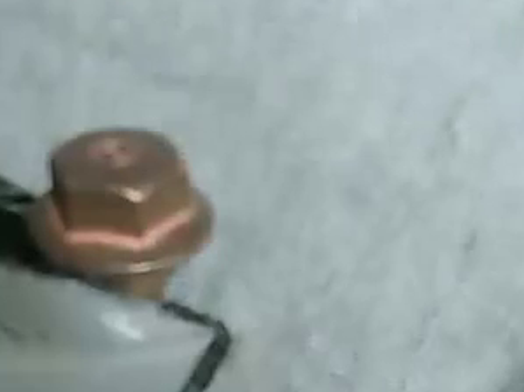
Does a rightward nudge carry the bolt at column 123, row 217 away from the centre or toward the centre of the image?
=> toward the centre
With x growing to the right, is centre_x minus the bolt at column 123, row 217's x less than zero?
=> no
